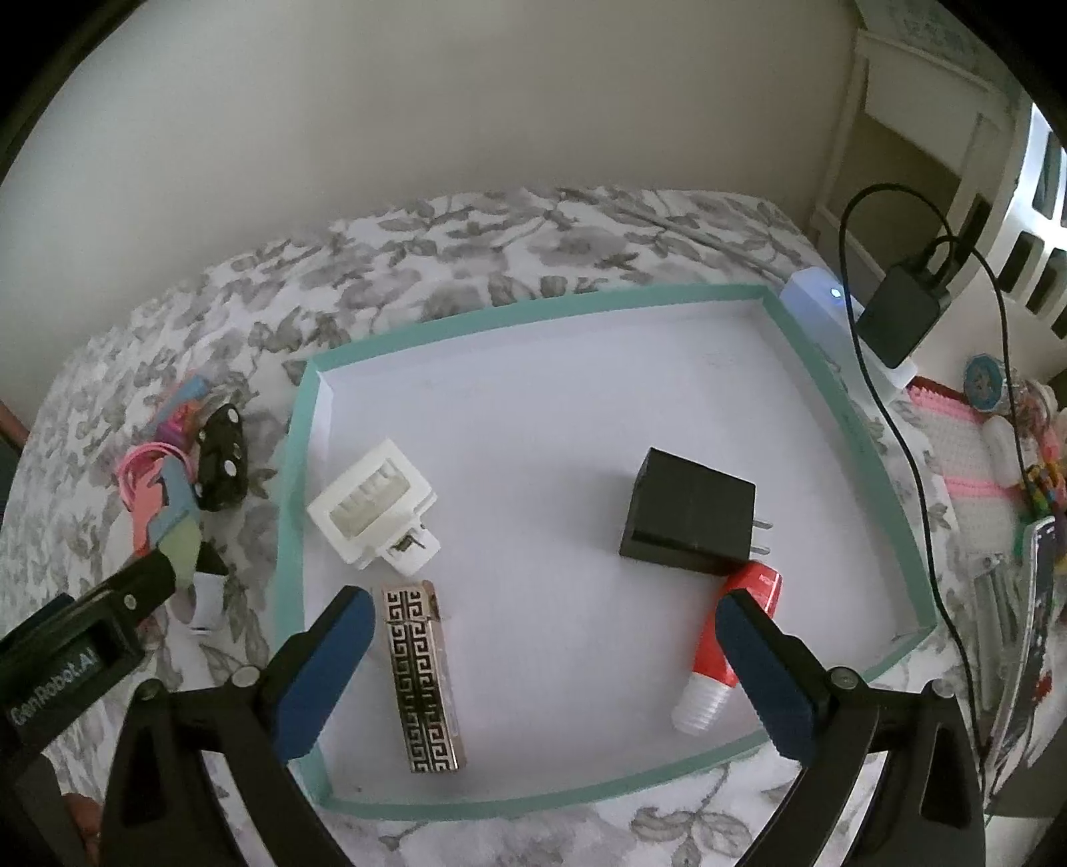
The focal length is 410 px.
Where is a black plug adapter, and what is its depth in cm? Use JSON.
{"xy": [690, 513], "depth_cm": 15.6}
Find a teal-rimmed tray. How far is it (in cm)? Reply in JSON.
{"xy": [297, 427], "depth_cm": 19.0}
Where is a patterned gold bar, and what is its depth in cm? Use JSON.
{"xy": [421, 674], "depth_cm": 14.5}
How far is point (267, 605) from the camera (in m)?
0.176
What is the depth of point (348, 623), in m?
0.088
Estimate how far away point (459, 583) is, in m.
0.177
